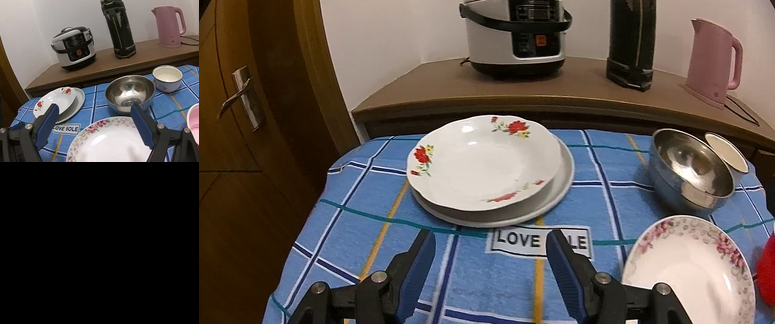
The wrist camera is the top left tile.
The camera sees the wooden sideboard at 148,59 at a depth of 15.4 in.
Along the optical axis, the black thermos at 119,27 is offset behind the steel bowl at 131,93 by 4.6 in.
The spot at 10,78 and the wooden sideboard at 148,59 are 27.1 in apart.
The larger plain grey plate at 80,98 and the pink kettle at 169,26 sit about 22.2 in from each other.
